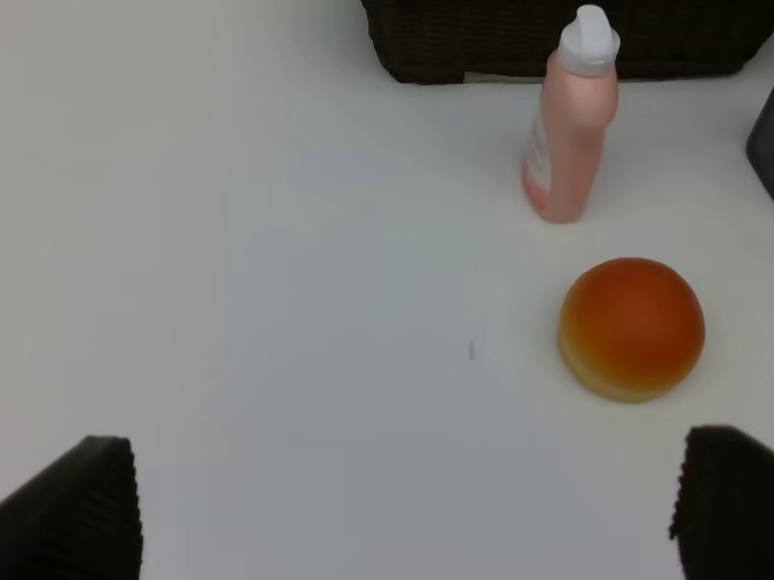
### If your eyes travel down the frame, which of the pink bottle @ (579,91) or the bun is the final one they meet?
the bun

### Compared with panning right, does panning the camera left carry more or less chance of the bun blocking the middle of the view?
less

